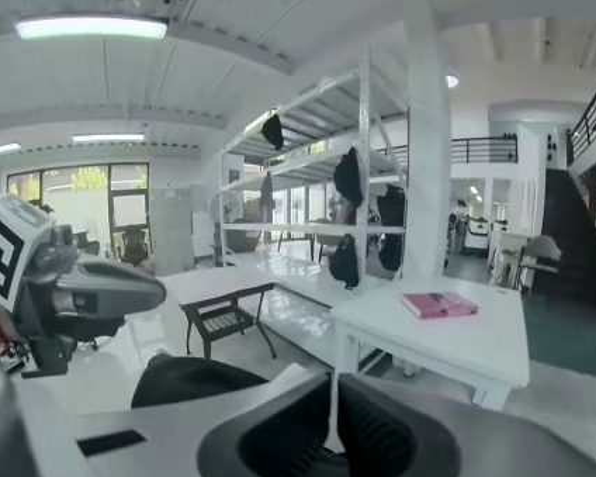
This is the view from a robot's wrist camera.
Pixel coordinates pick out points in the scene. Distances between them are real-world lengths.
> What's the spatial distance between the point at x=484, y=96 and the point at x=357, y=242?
7.01 m
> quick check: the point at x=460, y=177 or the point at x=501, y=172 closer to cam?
The point at x=501, y=172
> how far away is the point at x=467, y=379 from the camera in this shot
0.34 m
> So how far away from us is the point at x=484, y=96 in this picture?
4.06 m
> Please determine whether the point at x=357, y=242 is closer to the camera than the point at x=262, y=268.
Yep
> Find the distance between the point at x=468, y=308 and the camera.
0.55 m
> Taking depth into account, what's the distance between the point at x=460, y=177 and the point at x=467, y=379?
6.78 m
